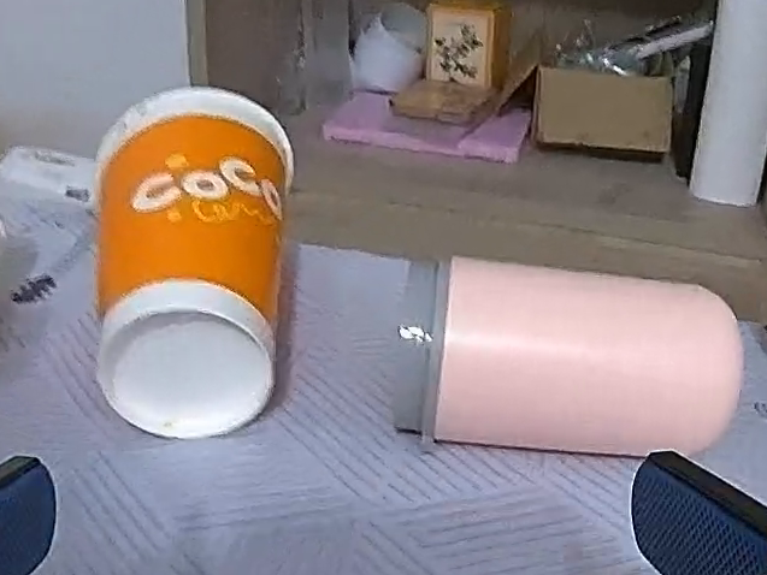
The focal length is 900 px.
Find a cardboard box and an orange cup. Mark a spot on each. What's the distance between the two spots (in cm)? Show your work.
Cardboard box: pixel (615, 114), depth ≈ 74.0 cm
Orange cup: pixel (194, 169), depth ≈ 34.0 cm
Difference across the image ≈ 30.6 cm
Depth difference = 74.0 - 34.0 = 40.0 cm
Straight-line distance = √(difference across the image² + depth difference²) = √(30.6² + 40.0²) = 50.4 cm
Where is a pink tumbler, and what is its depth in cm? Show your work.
Position in the image: (508, 353)
Edge pixels: (560, 450), (576, 272)
Span in pixels = √((576 - 560)² + (450 - 272)²) = 179 px
Real span ≈ 6.0 cm
Depth = focal length · real span / span in pixels = 900 · 6.0 / 179 = 30.2 cm
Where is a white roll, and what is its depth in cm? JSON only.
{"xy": [749, 33], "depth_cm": 62.5}
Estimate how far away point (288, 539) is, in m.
0.271
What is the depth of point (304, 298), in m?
0.392
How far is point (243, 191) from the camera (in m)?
0.341
